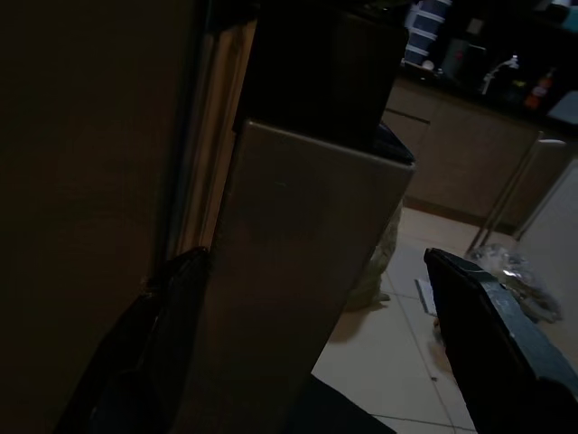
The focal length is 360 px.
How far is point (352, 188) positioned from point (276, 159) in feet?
0.067

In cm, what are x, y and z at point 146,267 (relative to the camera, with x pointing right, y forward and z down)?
(-4.8, 11.9, 1.5)

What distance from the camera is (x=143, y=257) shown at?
11.6 cm

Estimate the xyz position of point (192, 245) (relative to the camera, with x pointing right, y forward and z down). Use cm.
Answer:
(-3.3, 11.9, 0.8)

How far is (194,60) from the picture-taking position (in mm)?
88

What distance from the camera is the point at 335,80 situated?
82 mm

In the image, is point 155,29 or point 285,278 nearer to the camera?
point 155,29

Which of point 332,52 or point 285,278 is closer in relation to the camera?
point 332,52

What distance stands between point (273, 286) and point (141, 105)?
61mm

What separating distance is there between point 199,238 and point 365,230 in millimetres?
54

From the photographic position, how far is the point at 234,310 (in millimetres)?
112

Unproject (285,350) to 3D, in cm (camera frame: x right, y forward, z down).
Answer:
(-0.3, 12.4, 4.4)

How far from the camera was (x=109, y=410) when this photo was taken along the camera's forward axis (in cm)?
6.1

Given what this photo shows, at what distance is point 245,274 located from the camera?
105mm

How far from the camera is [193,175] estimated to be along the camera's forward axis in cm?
10.6

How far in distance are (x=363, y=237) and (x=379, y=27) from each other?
0.051 meters

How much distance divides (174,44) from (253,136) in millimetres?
29

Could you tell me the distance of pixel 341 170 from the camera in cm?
8.9

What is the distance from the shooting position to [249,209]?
0.094 meters

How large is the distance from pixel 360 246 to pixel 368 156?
26 mm

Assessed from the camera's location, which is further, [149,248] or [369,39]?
[149,248]
